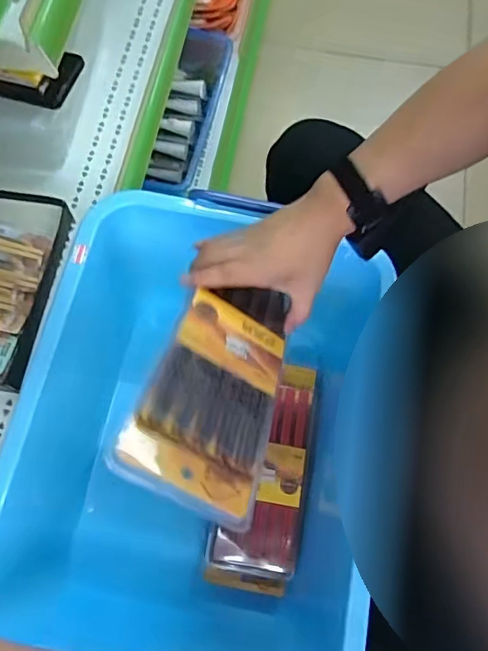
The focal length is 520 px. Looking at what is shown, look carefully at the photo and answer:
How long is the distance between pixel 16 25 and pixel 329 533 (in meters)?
0.688

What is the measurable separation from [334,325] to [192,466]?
1.453ft

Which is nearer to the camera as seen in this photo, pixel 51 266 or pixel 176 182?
pixel 51 266

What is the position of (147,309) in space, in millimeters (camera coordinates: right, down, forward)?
(-151, -25, 815)

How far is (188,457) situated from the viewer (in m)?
0.407

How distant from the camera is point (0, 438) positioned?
53.9 centimetres

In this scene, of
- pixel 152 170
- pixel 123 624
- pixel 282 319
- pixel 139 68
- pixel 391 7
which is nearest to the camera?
pixel 282 319

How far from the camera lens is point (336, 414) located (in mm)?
802

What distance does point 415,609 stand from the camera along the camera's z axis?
16.86 inches

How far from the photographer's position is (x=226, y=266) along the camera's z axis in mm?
504

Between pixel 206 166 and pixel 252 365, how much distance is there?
68.6 cm

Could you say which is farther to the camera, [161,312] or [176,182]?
[176,182]

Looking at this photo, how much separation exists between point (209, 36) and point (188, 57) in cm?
6.2

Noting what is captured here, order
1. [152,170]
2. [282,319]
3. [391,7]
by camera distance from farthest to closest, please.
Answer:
[391,7], [152,170], [282,319]

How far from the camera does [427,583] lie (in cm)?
43.5

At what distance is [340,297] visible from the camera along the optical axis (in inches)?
30.50

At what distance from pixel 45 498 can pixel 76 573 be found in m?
0.106

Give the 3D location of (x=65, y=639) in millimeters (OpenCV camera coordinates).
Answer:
(-213, 374, 624)

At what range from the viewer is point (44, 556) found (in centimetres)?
67.1

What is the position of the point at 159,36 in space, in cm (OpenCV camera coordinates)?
(-12.7, -43.5, 78.7)

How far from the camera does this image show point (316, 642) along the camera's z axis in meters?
0.704

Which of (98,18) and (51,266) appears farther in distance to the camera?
(98,18)

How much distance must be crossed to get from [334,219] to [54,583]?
1.832 feet
